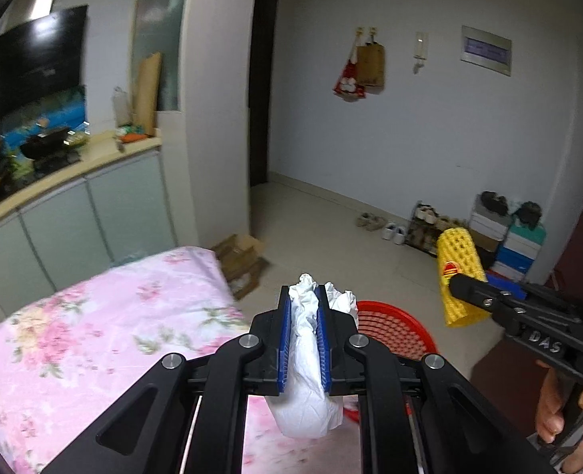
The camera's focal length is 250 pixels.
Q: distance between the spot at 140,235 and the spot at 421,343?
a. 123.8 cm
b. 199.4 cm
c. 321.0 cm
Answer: a.
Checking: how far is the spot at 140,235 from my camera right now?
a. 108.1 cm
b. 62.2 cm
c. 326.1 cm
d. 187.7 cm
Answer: a.
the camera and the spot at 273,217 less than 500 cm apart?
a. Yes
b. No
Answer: a.
